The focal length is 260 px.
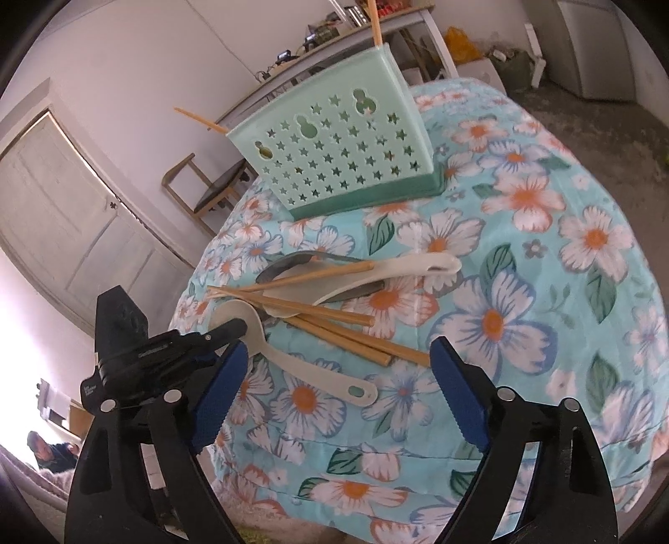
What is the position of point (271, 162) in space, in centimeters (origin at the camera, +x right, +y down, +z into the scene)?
(-7.4, -11.8, 24.6)

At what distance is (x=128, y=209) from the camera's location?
1.25 meters

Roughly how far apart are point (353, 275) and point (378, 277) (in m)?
0.02

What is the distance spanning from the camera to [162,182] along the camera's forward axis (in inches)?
48.01

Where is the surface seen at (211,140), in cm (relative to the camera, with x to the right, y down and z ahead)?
(-96.9, -100.3, 154.5)

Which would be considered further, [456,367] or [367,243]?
[367,243]

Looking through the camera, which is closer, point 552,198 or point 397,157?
point 552,198

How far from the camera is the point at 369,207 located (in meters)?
0.24

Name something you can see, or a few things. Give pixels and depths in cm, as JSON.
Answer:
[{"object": "white spoon", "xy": [306, 370], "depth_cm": 16.8}, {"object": "green holder", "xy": [335, 155], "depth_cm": 21.9}]

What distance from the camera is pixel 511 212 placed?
155 mm

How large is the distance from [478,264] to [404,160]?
0.11 meters

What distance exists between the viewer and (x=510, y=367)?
0.337 feet

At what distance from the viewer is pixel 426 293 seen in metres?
0.16

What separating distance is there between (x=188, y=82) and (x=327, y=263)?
86.60 inches

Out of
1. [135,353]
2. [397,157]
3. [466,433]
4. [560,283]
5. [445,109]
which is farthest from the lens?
[445,109]

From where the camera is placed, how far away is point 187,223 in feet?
4.66

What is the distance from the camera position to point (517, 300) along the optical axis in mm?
120

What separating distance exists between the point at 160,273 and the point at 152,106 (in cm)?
120.6
